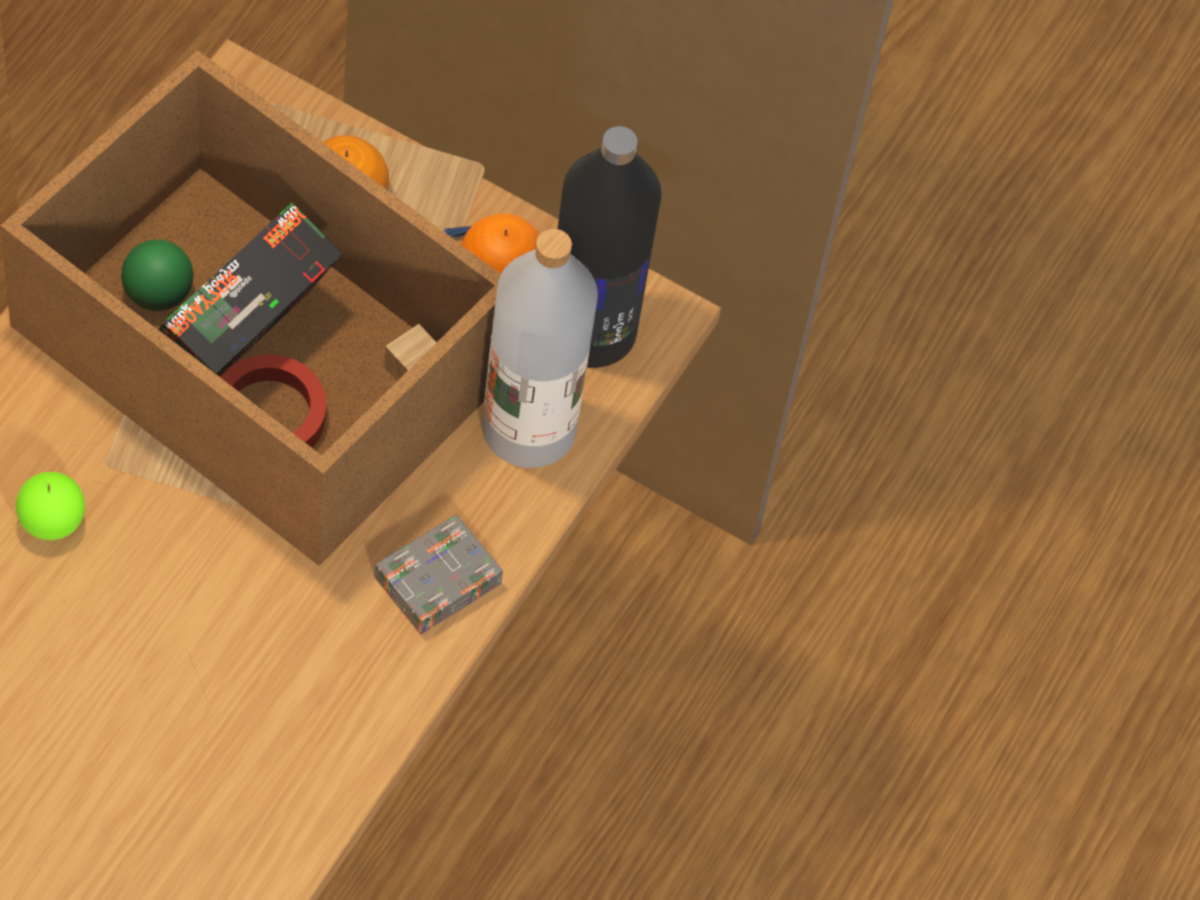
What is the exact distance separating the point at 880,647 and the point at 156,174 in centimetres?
122.1

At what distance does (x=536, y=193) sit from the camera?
407.1 centimetres

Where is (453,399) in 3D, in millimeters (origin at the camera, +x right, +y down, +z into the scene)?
(-133, -46, 3414)

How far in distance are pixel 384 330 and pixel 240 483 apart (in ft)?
0.760

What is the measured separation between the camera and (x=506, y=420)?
3.401 m

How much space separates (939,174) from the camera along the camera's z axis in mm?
4696

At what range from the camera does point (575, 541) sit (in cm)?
439.2

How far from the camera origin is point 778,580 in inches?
172.81

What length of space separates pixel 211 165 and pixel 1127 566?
1380 millimetres

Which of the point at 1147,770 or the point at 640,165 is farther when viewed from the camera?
the point at 1147,770

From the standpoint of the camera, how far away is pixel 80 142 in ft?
15.130

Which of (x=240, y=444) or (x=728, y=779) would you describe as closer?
(x=240, y=444)

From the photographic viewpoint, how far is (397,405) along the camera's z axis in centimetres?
329.5

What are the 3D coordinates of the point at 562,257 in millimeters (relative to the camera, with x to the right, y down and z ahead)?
(-32, -164, 3208)

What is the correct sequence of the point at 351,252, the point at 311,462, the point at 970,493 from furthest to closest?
the point at 970,493 → the point at 351,252 → the point at 311,462

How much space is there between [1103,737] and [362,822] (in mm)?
1313

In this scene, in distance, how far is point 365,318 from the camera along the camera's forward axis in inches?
138.66
